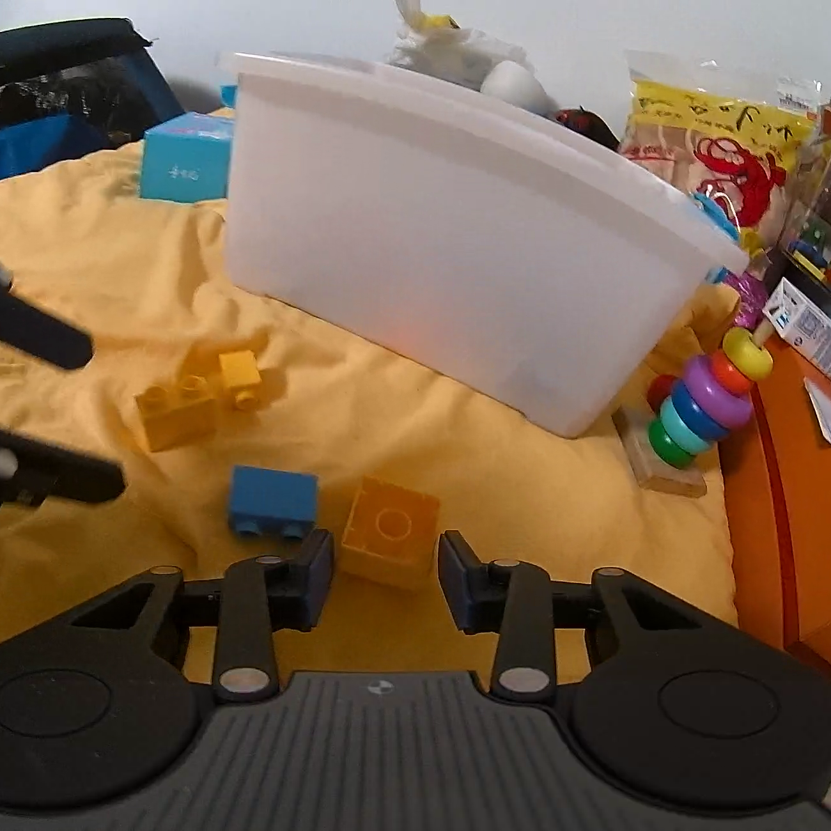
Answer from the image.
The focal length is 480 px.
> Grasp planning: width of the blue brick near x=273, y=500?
3.1 cm
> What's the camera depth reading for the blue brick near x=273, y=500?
15.6 cm
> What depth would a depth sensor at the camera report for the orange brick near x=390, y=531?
15.5 cm
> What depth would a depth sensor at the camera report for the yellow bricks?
17.3 cm
